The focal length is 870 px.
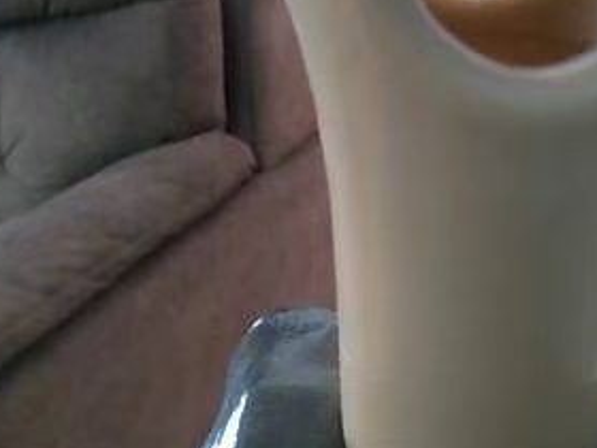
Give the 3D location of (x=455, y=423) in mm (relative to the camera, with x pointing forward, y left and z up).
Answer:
(58, -11, -14)

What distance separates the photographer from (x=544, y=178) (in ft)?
0.242

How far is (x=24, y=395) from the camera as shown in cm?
90.3

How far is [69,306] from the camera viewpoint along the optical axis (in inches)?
36.93

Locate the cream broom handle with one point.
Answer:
(491,269)

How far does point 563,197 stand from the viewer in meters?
0.074

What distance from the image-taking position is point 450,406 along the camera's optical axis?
0.058m

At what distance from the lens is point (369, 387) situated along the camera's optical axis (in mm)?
59

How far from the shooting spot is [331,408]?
0.220 feet

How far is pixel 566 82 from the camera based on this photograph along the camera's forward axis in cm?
7.2
